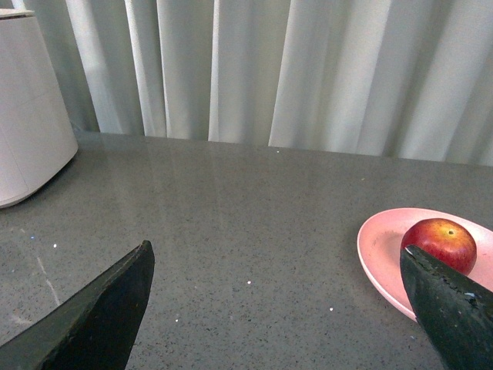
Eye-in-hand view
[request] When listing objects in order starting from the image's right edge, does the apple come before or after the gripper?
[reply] Before
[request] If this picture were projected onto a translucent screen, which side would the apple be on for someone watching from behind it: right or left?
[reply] Left
